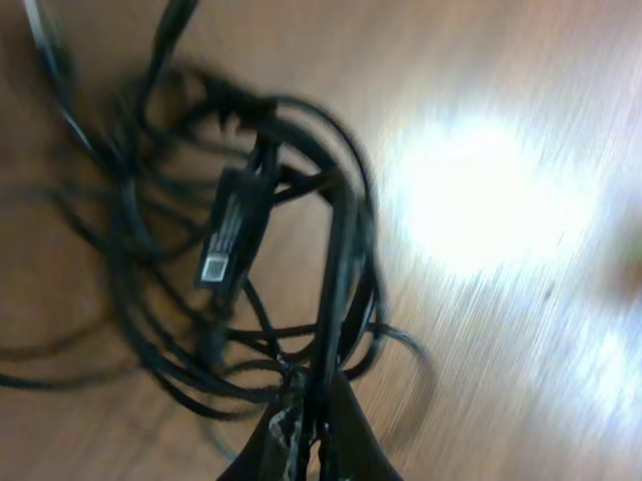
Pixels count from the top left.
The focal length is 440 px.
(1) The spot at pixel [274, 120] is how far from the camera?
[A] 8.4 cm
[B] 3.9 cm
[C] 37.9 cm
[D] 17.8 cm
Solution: D
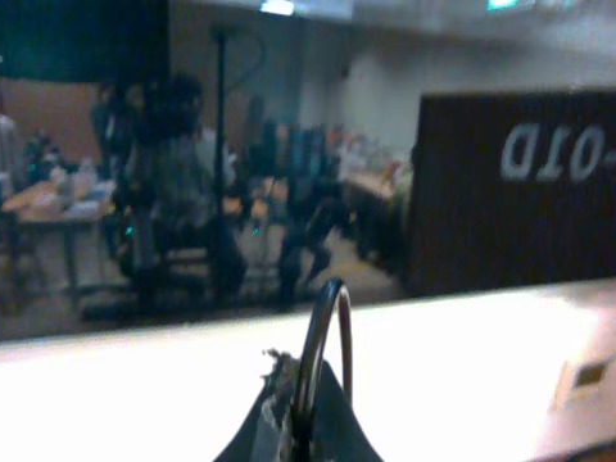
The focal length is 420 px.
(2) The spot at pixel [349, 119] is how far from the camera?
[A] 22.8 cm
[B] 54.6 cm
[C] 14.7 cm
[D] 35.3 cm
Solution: B
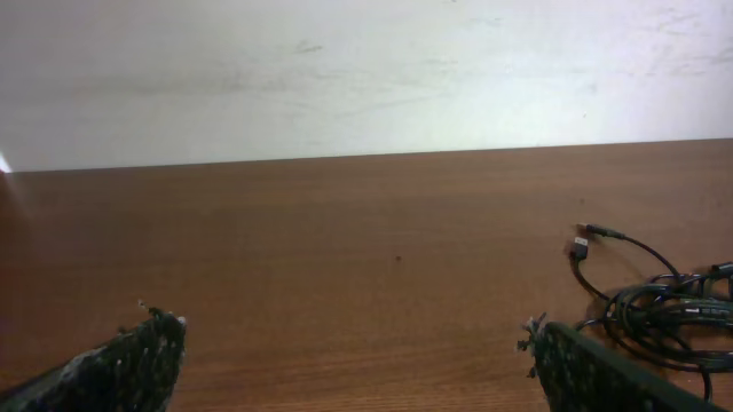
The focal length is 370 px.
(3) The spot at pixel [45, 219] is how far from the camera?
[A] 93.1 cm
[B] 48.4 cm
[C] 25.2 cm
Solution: B
